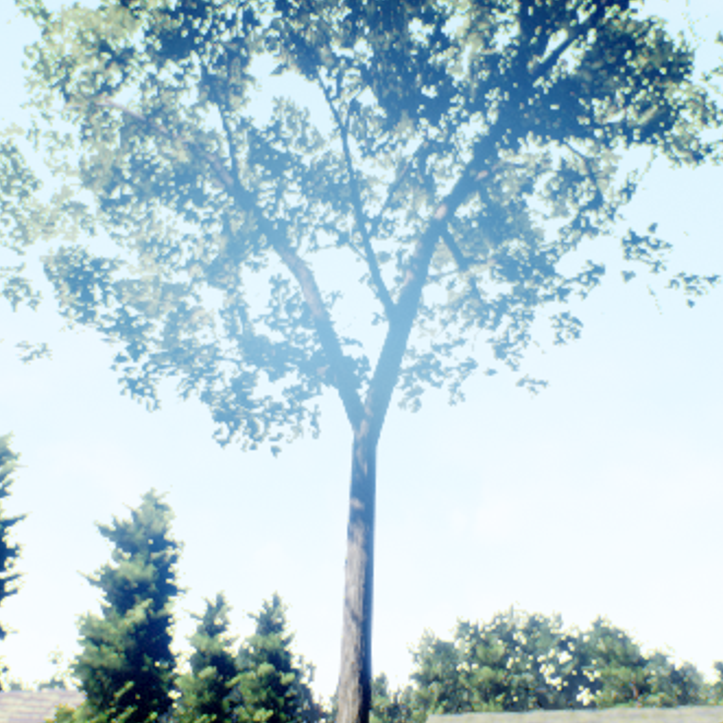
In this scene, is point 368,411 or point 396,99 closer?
point 368,411

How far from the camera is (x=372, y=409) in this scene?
13.9m

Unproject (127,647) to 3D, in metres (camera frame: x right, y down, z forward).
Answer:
(-9.33, 11.41, 27.81)

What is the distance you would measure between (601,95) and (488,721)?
36.4 m

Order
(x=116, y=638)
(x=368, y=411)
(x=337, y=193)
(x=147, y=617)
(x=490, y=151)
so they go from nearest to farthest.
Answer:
(x=368, y=411) < (x=490, y=151) < (x=337, y=193) < (x=116, y=638) < (x=147, y=617)

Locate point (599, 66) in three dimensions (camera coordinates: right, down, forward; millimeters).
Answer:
(5340, -6623, 15735)

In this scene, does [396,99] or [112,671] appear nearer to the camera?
[396,99]

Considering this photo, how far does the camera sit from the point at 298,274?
50.4 feet

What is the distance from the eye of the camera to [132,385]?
16.1 metres

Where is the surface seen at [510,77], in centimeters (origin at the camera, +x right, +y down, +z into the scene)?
(296, -568, 1401)

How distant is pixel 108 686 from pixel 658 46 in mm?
29283

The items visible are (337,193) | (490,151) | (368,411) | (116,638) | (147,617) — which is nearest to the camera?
(368,411)

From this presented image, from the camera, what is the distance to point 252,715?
3975cm

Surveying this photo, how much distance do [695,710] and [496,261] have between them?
3449 centimetres

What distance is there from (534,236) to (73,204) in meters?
13.3

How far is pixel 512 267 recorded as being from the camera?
17885 millimetres

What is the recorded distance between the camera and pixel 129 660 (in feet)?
91.3

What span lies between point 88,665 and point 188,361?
64.3ft

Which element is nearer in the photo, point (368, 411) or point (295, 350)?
point (368, 411)

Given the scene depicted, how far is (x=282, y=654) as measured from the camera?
4081 cm

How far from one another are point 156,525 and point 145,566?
1.87 m

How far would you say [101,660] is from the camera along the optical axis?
27.0m

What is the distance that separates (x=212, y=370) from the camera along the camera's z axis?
53.1 feet
